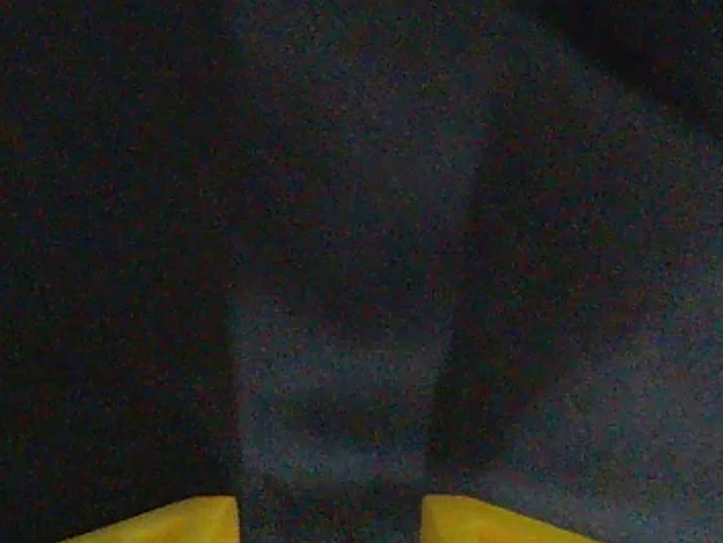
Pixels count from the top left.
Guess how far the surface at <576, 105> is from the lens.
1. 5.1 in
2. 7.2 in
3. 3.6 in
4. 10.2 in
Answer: 3.
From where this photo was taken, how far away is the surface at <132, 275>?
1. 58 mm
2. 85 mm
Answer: 2.
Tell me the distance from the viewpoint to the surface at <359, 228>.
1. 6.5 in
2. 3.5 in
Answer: 2.
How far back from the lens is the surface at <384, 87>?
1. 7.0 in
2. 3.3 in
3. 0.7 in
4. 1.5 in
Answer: 2.
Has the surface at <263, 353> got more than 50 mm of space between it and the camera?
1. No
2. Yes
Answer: 2.
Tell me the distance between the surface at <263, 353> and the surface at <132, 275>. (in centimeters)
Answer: 1.8 cm.
